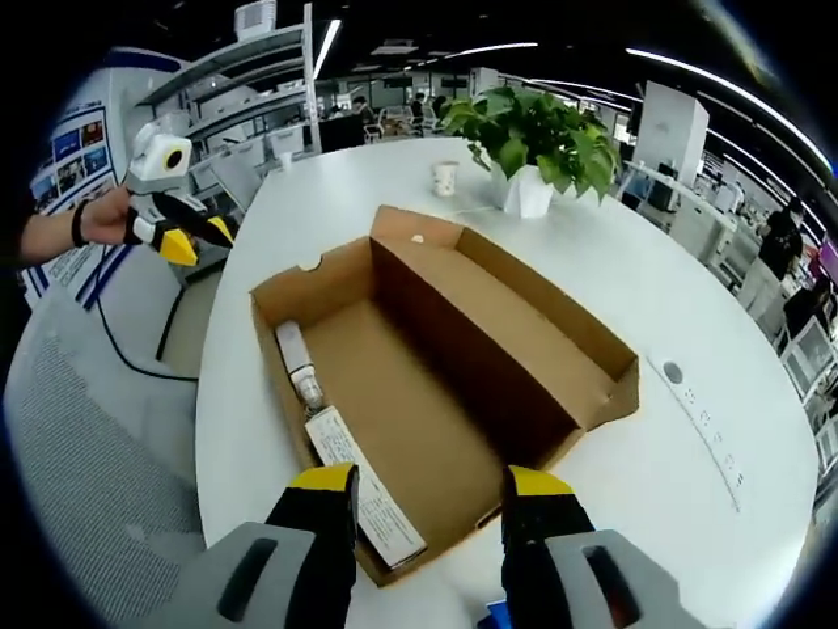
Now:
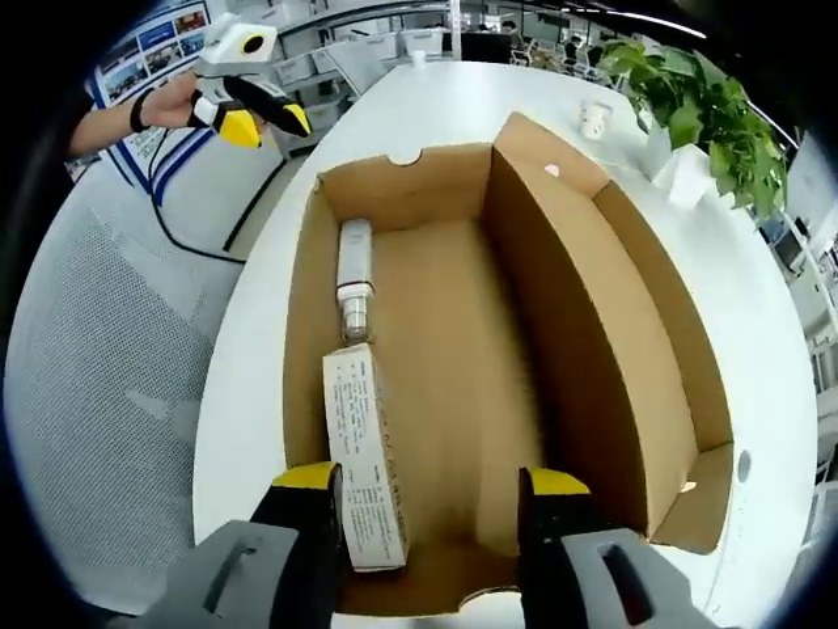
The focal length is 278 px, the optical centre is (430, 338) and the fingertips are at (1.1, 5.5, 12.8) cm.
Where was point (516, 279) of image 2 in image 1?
[416, 329]
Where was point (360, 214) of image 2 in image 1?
[287, 316]
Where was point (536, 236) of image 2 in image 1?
[421, 296]
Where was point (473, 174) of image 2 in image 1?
[362, 264]
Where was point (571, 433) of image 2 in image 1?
[498, 415]
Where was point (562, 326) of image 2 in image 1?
[459, 346]
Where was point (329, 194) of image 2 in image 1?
[262, 306]
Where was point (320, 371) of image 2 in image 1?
[306, 434]
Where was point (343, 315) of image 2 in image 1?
[301, 393]
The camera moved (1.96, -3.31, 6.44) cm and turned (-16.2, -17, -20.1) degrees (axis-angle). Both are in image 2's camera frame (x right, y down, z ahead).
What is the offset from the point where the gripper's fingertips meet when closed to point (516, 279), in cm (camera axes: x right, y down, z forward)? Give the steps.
In image 1: (416, 329)
Lens distortion: too large to triangulate
Depth ≈ 22.0 cm
Right of the camera ≈ 7.2 cm
Down from the camera ≈ -4.9 cm
From the fingertips = (right, down, depth) - fingertips = (7.2, -4.9, 22.0) - (1.1, 5.5, 12.8) = (6.1, -10.4, 9.2) cm
Between the fingers? no
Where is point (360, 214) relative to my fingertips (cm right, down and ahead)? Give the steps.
In image 1: (287, 316)
Lens distortion: too large to triangulate
Depth ≈ 23.7 cm
Right of the camera ≈ -6.5 cm
Down from the camera ≈ -11.7 cm
From the fingertips = (right, down, depth) - fingertips = (-6.5, -11.7, 23.7) - (1.1, 5.5, 12.8) = (-7.6, -17.2, 10.9) cm
Between the fingers? no
